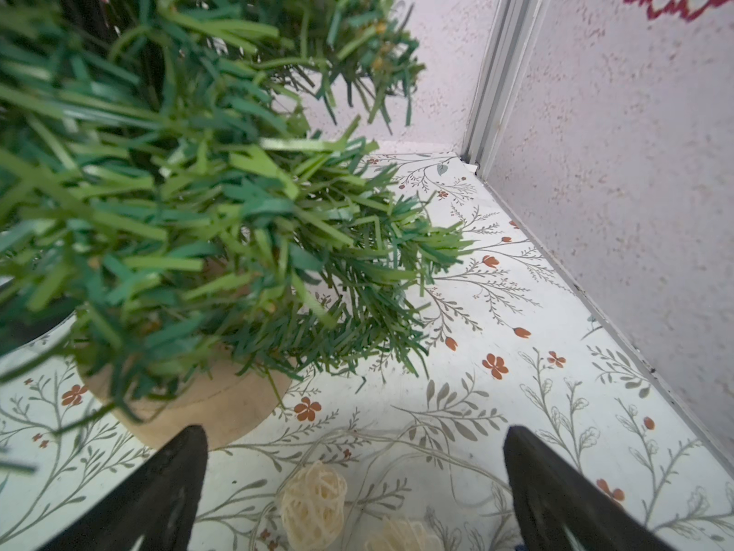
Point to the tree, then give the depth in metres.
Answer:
[186, 214], 0.075 metres

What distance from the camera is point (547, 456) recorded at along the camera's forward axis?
0.081 meters

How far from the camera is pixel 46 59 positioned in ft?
0.214

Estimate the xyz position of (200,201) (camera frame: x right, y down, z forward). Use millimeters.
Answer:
(-42, -17, 76)

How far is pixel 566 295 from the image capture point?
26.9cm

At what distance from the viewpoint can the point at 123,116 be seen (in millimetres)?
72

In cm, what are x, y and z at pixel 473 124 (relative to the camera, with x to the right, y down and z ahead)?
(15.8, -21.1, 46.1)

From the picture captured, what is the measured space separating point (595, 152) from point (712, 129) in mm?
85

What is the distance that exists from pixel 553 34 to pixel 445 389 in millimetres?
374

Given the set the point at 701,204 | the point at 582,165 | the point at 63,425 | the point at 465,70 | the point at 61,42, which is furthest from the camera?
the point at 465,70

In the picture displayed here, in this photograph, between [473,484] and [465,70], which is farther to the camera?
[465,70]

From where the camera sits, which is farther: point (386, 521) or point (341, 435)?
point (341, 435)

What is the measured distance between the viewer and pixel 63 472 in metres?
0.153

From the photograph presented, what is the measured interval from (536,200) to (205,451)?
40.4cm

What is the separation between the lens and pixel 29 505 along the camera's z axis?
14.3 cm

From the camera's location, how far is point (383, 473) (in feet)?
0.542

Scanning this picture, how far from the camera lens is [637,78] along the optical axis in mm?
260

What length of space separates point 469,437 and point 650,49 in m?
0.313
